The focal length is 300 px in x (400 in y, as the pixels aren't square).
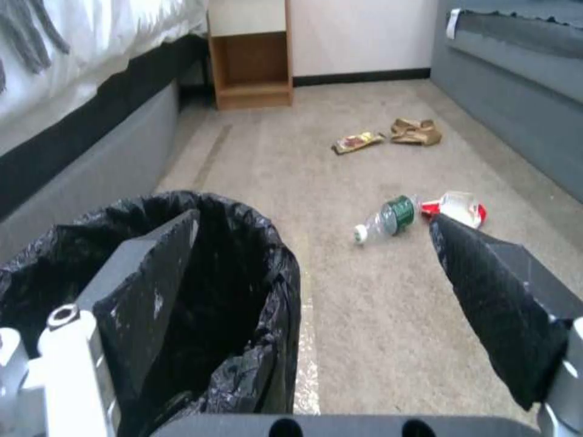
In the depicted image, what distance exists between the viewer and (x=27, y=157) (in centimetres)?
53.2

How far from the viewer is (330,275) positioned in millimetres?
639

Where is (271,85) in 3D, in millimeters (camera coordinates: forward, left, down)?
(1558, 118, -529)

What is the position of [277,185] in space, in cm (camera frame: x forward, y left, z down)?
(93.8, 5.1, -8.1)

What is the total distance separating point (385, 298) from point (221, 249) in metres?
0.378

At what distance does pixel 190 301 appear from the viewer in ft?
1.205

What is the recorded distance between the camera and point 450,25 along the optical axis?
133.5 cm

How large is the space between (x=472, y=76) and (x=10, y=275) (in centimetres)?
146.2

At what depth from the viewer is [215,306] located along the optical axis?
0.362 meters

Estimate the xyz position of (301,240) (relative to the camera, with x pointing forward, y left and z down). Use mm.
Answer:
(728, -20, 39)

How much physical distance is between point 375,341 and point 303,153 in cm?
69.1

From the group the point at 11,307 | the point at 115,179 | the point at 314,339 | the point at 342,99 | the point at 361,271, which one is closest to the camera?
the point at 11,307

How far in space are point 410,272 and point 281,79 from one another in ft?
4.081

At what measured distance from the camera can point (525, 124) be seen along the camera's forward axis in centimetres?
91.9

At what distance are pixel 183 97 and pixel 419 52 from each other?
141.1 centimetres

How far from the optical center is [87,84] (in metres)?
0.650

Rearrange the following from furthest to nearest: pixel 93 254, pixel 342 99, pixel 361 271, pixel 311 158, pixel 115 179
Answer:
pixel 342 99 > pixel 311 158 > pixel 115 179 > pixel 361 271 > pixel 93 254

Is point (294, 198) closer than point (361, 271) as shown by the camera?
No

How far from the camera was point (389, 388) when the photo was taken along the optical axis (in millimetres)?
452

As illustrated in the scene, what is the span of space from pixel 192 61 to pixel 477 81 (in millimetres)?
1288

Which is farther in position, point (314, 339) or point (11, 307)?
point (314, 339)

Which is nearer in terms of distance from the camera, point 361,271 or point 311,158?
point 361,271

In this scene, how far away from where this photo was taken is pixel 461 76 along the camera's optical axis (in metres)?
1.312
